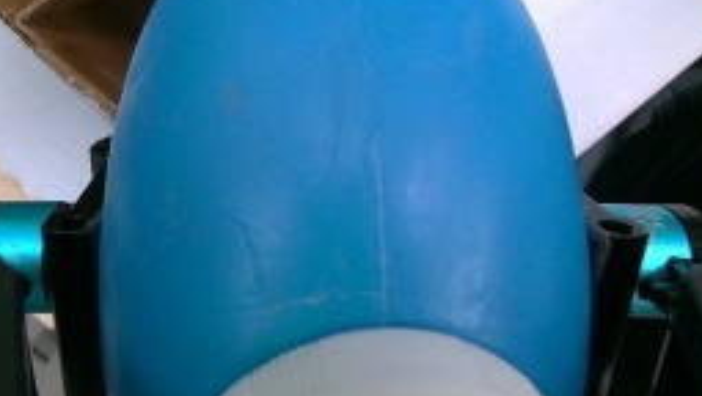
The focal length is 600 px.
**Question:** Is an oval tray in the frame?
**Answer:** No

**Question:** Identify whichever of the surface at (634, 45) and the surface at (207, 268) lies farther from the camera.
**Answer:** Probably the surface at (634, 45).

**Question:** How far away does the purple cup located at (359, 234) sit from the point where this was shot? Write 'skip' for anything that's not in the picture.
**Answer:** skip

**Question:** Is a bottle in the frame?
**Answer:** Yes

